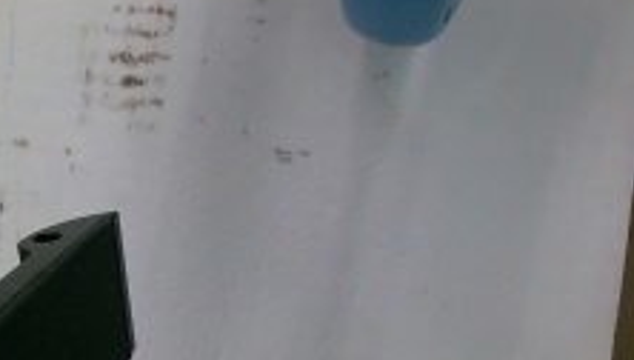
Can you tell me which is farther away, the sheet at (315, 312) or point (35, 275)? the sheet at (315, 312)
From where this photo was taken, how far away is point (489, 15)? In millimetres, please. 290 millimetres
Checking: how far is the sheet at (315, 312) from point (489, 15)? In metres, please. 0.160 metres
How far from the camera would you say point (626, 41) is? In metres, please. 0.284 metres
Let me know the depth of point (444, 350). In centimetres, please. 27.6 centimetres
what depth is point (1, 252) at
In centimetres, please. 29.7 centimetres
